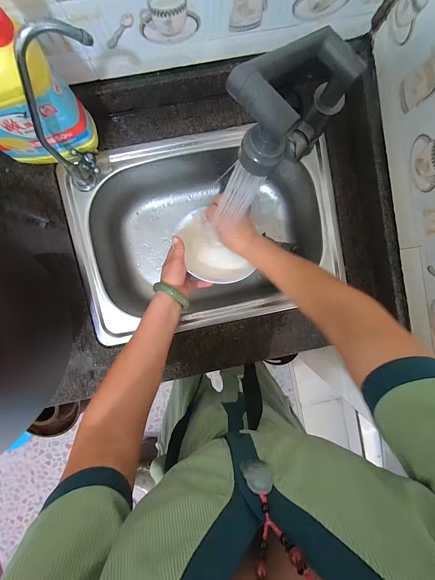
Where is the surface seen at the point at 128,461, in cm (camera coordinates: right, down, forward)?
(-9.6, 18.4, 24.7)

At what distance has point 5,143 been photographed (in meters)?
0.342

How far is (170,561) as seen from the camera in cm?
14.1

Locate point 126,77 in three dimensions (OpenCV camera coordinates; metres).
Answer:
(-0.147, -0.343, 0.372)

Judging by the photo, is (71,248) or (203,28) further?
(71,248)

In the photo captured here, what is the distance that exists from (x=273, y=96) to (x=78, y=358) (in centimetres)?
51.0

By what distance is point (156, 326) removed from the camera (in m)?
0.360

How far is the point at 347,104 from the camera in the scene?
41.0 centimetres

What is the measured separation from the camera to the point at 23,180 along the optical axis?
423mm

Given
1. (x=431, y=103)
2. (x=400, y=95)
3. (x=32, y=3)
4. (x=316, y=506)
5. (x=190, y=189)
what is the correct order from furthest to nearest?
(x=190, y=189) → (x=400, y=95) → (x=431, y=103) → (x=32, y=3) → (x=316, y=506)

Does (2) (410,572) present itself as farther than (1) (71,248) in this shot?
No

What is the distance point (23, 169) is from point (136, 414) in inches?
18.61

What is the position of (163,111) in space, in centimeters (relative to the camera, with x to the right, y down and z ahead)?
(-9.7, -32.0, 41.3)

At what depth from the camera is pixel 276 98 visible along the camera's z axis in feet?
0.692

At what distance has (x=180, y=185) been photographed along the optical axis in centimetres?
55.7

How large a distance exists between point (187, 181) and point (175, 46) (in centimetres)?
23.0

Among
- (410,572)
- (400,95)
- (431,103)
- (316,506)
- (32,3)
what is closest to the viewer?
(410,572)

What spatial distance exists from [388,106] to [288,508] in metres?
0.552

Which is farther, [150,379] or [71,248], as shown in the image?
[71,248]

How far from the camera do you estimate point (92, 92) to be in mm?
370

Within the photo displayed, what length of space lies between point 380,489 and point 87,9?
0.567 metres

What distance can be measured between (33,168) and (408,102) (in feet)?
2.055

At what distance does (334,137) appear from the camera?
43.8 centimetres
